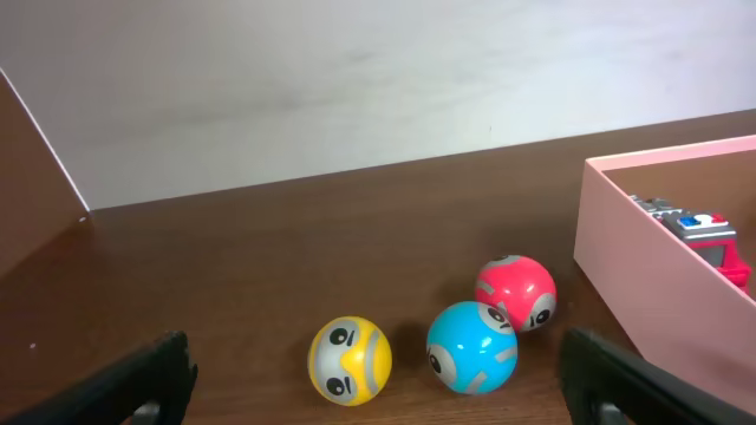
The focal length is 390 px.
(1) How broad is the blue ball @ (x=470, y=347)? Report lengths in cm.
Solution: I'd say 5.6 centimetres.
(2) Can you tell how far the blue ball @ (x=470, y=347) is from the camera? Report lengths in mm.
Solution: I'd estimate 233 millimetres.
